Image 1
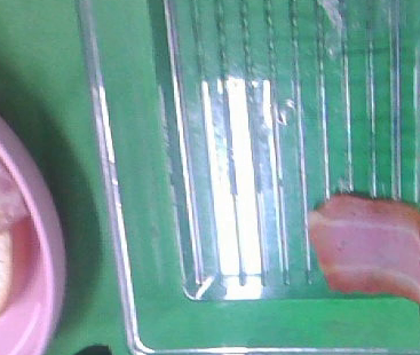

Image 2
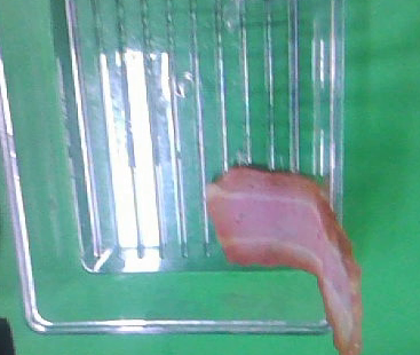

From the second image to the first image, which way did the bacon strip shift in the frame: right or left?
right
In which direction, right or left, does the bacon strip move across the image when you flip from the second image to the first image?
right
